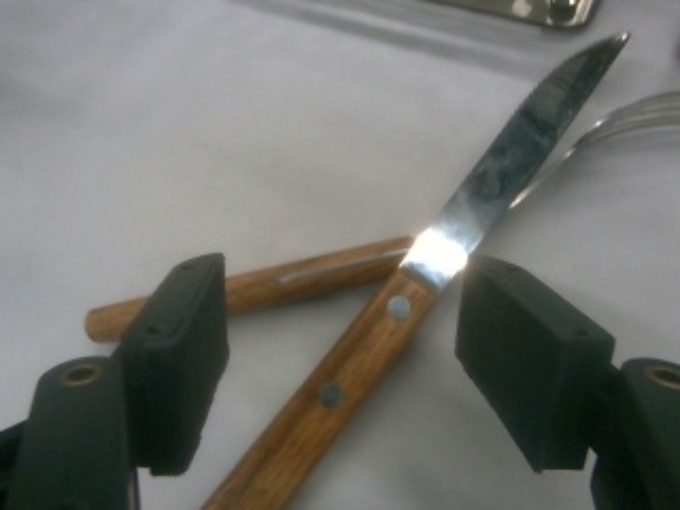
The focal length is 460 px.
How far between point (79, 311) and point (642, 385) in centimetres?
15.2

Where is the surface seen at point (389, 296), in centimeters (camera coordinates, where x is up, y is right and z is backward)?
(-1.1, 1.3, -12.0)

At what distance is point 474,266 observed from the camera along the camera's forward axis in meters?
0.094

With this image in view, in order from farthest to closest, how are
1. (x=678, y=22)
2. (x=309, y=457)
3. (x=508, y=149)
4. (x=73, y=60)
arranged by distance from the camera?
(x=73, y=60) > (x=678, y=22) > (x=508, y=149) > (x=309, y=457)

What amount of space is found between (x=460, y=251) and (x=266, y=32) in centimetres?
13.7

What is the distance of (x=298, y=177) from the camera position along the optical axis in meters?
0.162

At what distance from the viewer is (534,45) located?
0.578 ft

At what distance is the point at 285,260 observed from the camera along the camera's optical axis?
14.7cm

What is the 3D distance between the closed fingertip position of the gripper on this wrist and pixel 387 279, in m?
0.017

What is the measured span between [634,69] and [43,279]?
8.56 inches

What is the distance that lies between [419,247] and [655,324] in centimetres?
6.4

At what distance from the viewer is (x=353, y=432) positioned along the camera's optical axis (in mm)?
122

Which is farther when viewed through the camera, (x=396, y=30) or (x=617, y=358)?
(x=396, y=30)

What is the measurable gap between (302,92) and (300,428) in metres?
0.127

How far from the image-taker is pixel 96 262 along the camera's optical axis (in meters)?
0.155

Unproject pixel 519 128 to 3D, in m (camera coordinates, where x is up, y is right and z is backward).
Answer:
(0.037, 0.052, -0.139)

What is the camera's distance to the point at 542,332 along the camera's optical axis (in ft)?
0.240

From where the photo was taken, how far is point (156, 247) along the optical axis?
155 mm

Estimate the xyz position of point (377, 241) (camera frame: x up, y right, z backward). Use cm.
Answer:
(0.4, 1.1, -14.7)

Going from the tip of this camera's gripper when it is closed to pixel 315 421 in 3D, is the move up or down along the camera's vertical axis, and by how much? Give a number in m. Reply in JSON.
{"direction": "down", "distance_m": 0.033}

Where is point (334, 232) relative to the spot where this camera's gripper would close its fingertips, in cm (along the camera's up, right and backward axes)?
(1.4, -0.1, -3.7)

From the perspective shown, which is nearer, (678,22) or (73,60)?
(678,22)

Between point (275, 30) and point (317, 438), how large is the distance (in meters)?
0.170

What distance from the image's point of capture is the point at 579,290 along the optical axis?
13.3 cm

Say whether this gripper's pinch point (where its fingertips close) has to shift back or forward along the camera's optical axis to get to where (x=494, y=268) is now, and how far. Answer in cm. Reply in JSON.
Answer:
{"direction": "back", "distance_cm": 2.1}

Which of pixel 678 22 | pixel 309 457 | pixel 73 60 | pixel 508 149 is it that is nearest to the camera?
pixel 309 457
